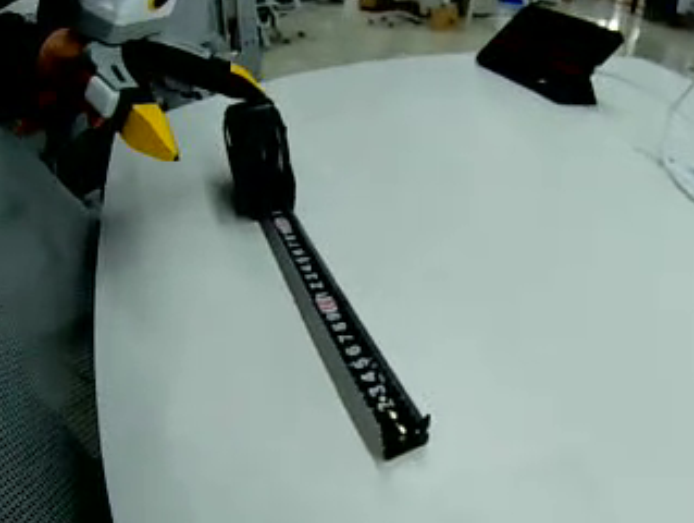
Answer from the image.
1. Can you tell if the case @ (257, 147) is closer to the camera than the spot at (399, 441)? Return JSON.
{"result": false}
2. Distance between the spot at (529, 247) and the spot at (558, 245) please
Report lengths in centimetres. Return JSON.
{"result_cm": 2}
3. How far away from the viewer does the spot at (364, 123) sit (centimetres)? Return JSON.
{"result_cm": 49}
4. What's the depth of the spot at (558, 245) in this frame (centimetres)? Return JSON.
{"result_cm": 31}
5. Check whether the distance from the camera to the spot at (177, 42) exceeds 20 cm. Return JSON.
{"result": true}
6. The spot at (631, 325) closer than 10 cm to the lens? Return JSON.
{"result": false}
